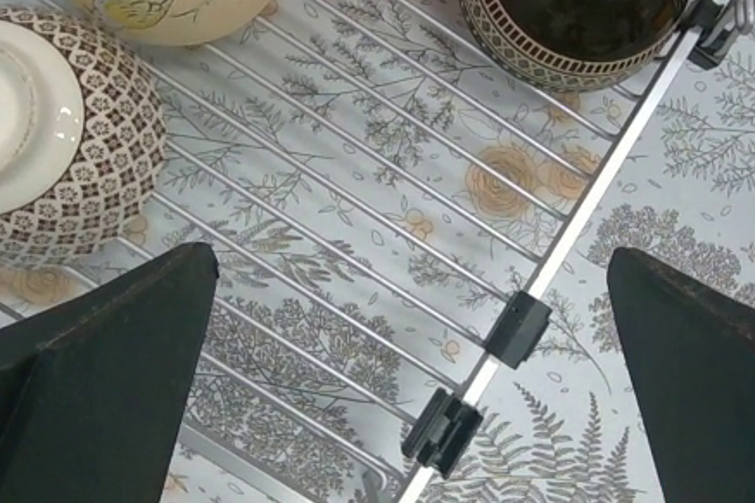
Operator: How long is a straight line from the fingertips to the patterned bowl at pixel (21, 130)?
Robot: 6.6 inches
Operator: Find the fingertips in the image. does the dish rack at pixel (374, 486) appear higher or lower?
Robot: lower
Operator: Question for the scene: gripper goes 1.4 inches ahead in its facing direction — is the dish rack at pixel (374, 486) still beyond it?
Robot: no
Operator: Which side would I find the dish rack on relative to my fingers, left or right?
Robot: left
